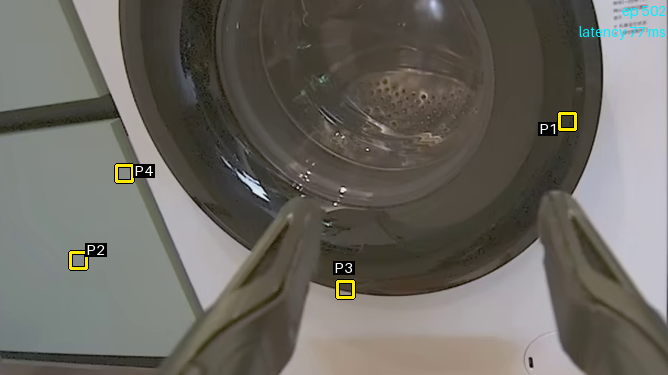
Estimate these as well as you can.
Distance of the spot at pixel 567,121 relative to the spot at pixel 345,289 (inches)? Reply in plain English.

That's roughly 12.8 inches.

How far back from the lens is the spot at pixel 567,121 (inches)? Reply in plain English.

The spot at pixel 567,121 sits about 17.7 inches away.

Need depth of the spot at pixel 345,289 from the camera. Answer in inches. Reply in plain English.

About 25.5 inches from the camera.

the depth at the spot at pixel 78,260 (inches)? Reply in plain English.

About 33.2 inches.

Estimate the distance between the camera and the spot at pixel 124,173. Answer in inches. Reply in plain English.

Looks like 28.5 inches.

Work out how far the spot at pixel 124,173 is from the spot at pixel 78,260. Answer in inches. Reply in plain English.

Close to 7.7 inches.

